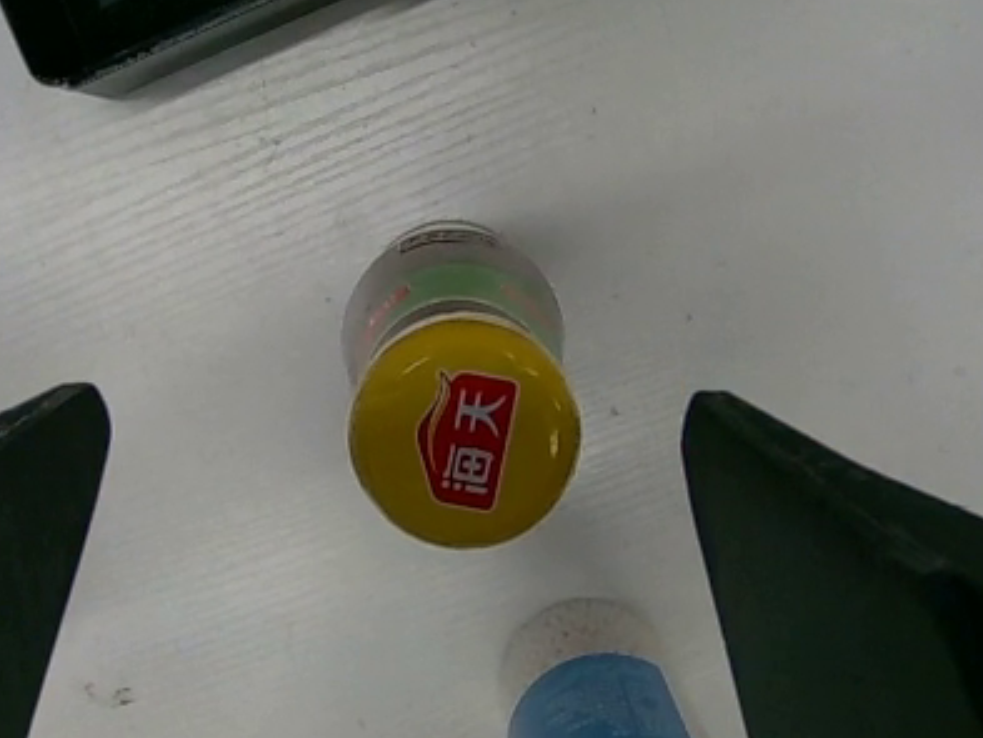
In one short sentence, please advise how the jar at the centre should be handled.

Grasp the jar firmly around its sides and keep it upright while lifting it.

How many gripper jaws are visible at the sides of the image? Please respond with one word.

Two

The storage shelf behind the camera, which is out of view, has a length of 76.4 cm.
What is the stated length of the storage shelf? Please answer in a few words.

76.4 cm

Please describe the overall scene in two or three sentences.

A jar with a lid bearing a red logo stands on a pale surface with a faint wood-grain texture, between dark gripper jaws. Part of a container with a blue top is visible at the bottom edge, and the corner of a black object appears at the upper left.

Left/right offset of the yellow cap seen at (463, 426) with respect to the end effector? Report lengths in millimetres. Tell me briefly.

Close to 10 millimeters right.

